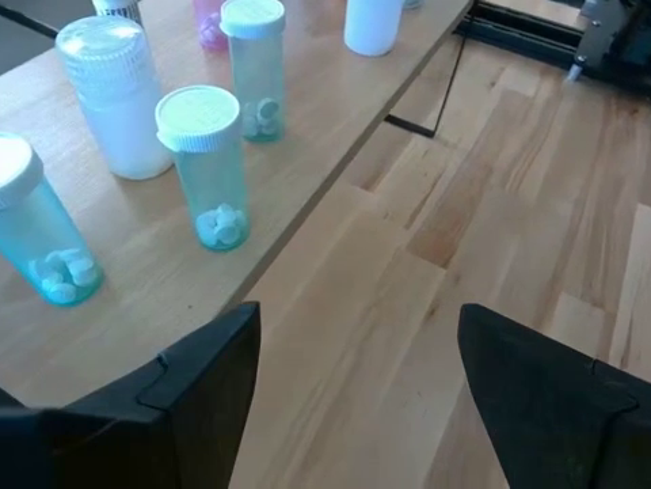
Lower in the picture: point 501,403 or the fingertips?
Point 501,403.
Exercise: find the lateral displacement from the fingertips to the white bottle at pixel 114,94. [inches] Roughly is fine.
4 in to the left.
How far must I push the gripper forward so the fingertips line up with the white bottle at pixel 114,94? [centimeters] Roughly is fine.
~7 cm.
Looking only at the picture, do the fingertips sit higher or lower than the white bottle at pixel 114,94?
Lower.
